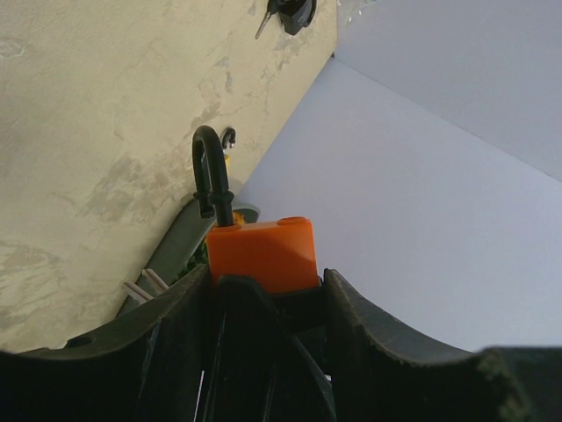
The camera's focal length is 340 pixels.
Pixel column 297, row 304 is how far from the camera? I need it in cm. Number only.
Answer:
12.7
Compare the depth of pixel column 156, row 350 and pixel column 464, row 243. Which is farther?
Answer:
pixel column 464, row 243
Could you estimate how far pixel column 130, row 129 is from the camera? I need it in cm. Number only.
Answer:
35.1
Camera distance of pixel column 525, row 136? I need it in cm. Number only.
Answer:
64.2
